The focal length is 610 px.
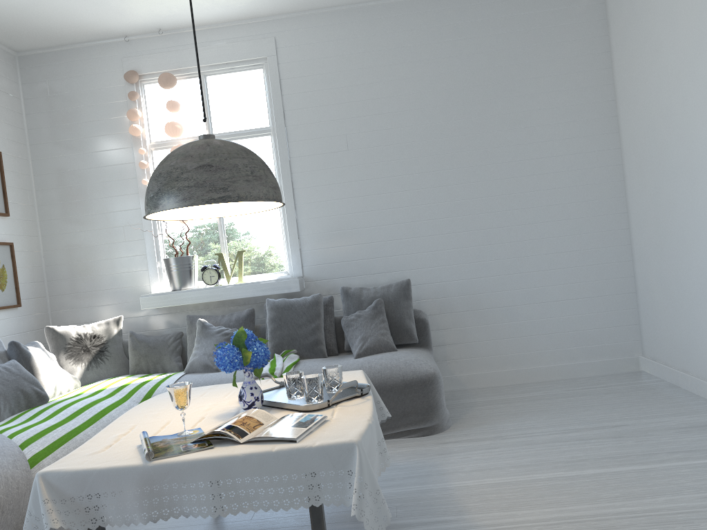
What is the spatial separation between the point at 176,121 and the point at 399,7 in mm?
2331

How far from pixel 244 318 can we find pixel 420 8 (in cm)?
328

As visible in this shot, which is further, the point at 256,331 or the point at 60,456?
the point at 256,331

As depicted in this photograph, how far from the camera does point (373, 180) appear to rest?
5.75 metres

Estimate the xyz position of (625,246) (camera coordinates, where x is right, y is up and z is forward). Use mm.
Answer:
(2501, 271, 5636)

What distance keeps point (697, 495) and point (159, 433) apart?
2.51m

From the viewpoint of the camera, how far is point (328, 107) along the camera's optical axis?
5.75 meters

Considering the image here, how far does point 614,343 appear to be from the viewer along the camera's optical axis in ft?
18.6

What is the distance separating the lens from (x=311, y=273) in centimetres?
581

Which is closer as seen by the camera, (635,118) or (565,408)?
(565,408)

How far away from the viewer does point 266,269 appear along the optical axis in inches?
233

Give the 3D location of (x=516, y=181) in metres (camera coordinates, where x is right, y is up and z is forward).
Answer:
(1.51, 0.87, 5.67)

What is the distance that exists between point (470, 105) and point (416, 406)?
2.90 metres

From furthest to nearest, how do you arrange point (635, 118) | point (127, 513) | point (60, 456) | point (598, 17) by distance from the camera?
1. point (598, 17)
2. point (635, 118)
3. point (60, 456)
4. point (127, 513)

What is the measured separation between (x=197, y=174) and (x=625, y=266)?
4.52m

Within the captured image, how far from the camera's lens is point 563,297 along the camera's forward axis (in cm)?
568

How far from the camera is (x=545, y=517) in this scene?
9.45ft

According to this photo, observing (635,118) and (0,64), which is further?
(0,64)

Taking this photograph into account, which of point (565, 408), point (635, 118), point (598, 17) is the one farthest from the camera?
point (598, 17)

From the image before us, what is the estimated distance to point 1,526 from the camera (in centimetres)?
277

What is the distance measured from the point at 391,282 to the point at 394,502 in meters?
2.75

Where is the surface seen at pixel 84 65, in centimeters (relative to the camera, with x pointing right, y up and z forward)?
(-258, 203, 588)

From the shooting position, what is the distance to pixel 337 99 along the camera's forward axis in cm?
575
